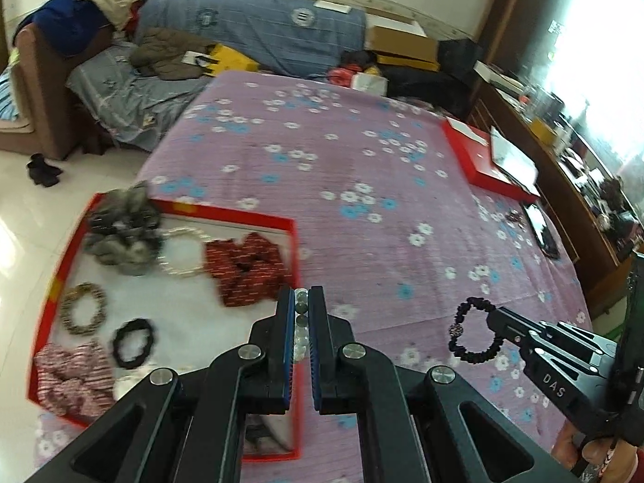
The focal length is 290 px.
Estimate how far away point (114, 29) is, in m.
1.23
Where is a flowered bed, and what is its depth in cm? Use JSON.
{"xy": [351, 152], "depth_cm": 51.0}
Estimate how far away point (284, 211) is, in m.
0.39
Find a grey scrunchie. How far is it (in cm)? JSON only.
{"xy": [124, 231], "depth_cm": 25.7}
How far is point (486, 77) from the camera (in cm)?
100.8
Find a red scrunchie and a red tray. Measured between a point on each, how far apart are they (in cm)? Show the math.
Red scrunchie: at (248, 268), depth ≈ 28.5 cm
Red tray: at (228, 215), depth ≈ 33.7 cm
Difference across the image ≈ 6.5 cm
Depth difference = 33.7 - 28.5 = 5.2 cm
Distance = sqrt(difference across the image^2 + depth difference^2) = sqrt(6.5^2 + 5.2^2) = 8.3 cm
